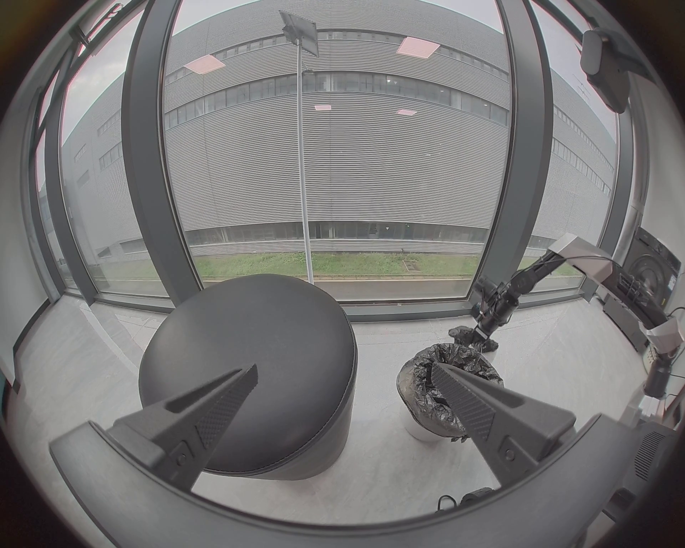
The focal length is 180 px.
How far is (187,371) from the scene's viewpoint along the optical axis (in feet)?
0.497

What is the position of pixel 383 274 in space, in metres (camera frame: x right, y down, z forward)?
(0.171, -0.002, 0.770)

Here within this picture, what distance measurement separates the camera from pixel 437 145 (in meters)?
0.509

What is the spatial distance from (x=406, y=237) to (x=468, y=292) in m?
0.468

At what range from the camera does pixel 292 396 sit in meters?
0.147

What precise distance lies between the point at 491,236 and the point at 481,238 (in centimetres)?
4.5

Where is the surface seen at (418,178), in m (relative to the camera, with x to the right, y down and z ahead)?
(0.264, -0.335, 0.572)

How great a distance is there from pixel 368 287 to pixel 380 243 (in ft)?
0.680

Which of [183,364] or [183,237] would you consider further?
[183,237]

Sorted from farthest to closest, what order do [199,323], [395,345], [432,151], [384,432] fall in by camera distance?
[395,345], [432,151], [384,432], [199,323]

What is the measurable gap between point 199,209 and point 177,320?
0.577 meters

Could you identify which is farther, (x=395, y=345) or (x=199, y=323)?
(x=395, y=345)

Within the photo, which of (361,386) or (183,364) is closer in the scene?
(183,364)

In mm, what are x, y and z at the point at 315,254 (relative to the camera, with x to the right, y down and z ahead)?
(-105, -79, 711)

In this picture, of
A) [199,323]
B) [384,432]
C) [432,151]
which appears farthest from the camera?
[432,151]

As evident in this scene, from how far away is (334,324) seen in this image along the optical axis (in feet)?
0.720

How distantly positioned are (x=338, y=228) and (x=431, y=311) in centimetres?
54.7

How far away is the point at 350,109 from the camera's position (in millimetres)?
454

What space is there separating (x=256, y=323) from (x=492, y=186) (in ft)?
2.955

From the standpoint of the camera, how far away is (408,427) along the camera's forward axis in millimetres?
421

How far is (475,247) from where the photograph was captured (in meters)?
0.712

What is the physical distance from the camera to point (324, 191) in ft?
1.937

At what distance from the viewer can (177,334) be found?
0.187m
